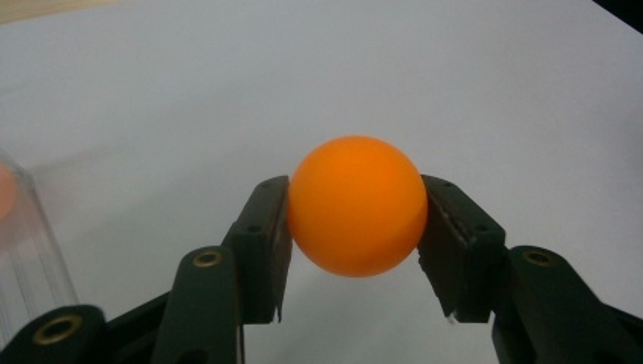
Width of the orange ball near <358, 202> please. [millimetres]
~34 millimetres
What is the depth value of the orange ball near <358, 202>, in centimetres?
~6.9 centimetres
